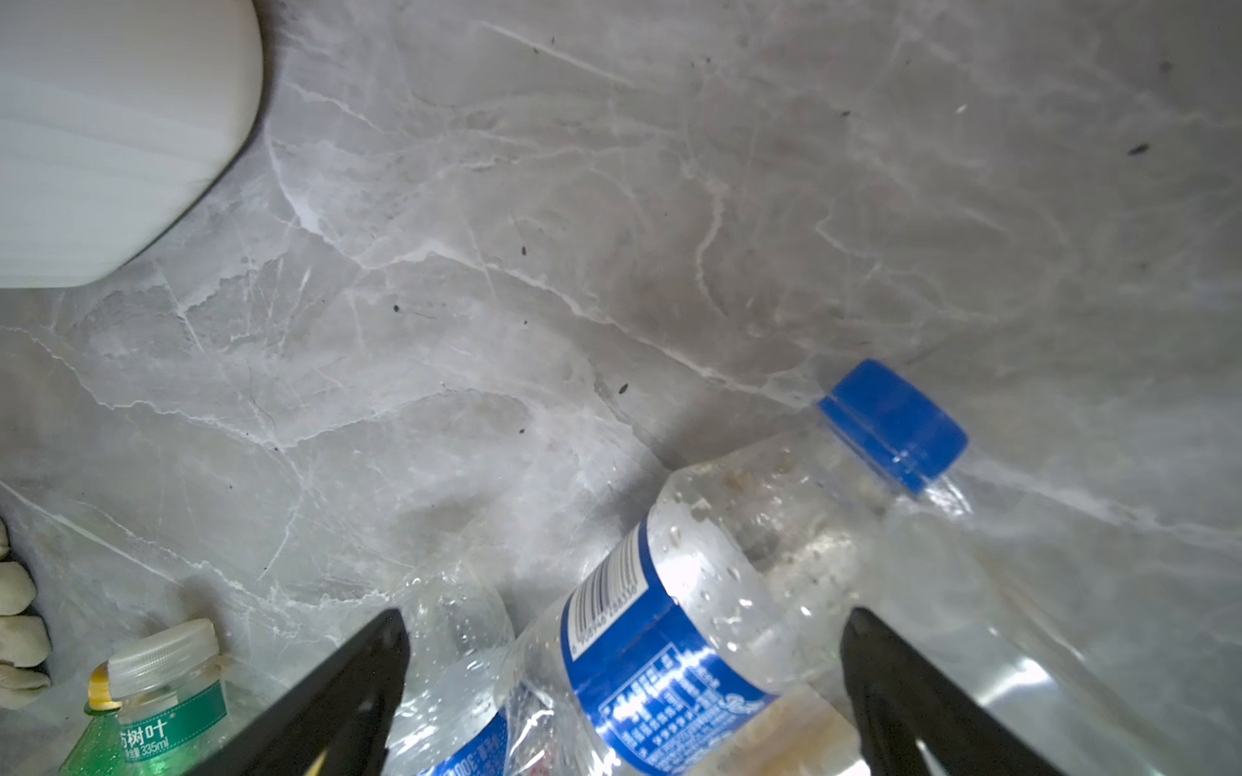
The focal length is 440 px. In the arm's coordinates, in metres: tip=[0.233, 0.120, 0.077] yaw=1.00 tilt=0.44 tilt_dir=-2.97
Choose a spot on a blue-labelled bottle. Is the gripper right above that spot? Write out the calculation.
Blue-labelled bottle: at (704, 590)
Going straight down, the gripper lands at: (643, 585)
Gap right in the image ≈ 0.016 m
Gap up in the image ≈ 0.002 m
Image right, in the arm's axes = (cos(yaw), sin(yaw)) = (cos(1.00), sin(1.00)) = (0.540, 0.841)
Image up, in the arm's axes = (-sin(yaw), cos(yaw)) = (-0.841, 0.540)
Move = gap right · image right + gap up · image up = 0.016 · (0.540, 0.841) + 0.002 · (-0.841, 0.540) = (0.007, 0.015) m
Target = tip + move = (0.233, 0.120) + (0.007, 0.015) = (0.240, 0.135) m
Distance to move = √(0.007² + 0.015²) = 0.017 m
Lined up (within 0.02 m)? 0.017 < 0.02, so yes
